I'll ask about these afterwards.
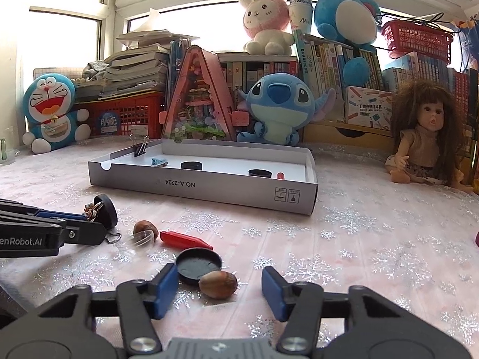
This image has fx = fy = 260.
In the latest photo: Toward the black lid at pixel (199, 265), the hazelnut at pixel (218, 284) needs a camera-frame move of 0.014 m left, 0.006 m up and 0.027 m forward.
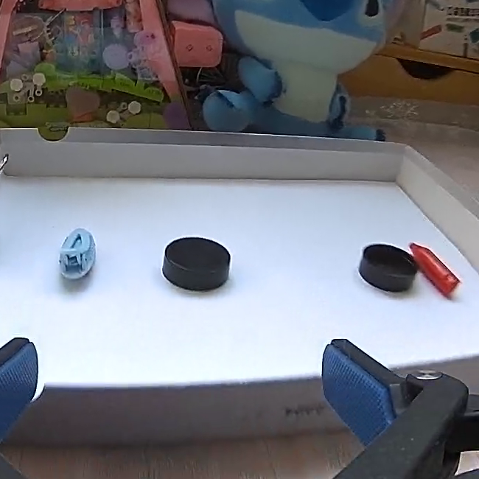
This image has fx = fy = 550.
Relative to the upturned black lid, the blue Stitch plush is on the left in the image.
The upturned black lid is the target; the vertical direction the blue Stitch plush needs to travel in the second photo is down.
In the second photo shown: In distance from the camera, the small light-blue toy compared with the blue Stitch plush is closer.
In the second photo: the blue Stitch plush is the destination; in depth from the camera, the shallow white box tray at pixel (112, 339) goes farther
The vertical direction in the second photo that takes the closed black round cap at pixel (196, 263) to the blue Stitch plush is up.
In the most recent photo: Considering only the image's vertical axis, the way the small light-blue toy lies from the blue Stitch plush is down.
